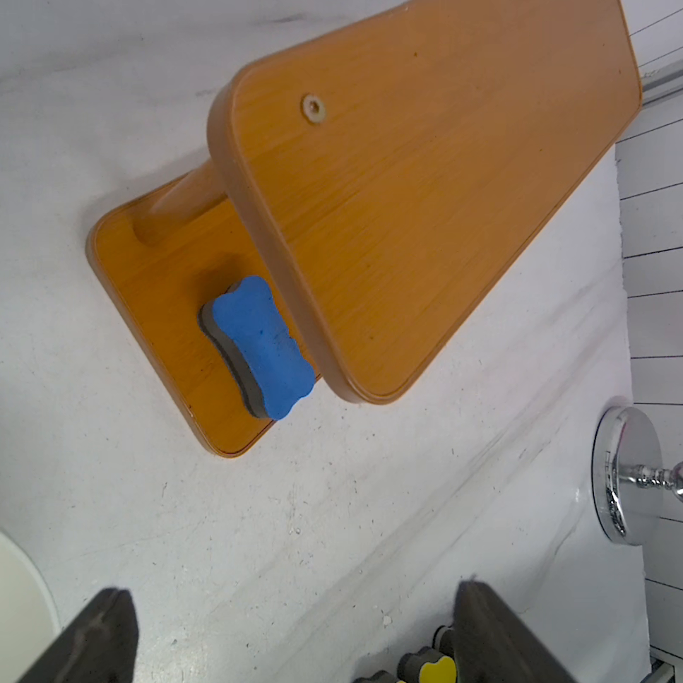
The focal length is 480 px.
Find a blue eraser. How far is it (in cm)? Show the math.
Position in the image: (241, 318)
Edges: (227, 291), (291, 406)
Size in the image = √((291 - 227)² + (406 - 291)²) = 132 px
Physical size ≈ 6.8 cm
Depth = focal length × physical size / size in the image = 480 × 6.8 / 132 = 24.7 cm
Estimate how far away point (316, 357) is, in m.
0.133
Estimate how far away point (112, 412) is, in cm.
23.4
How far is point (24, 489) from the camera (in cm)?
20.9
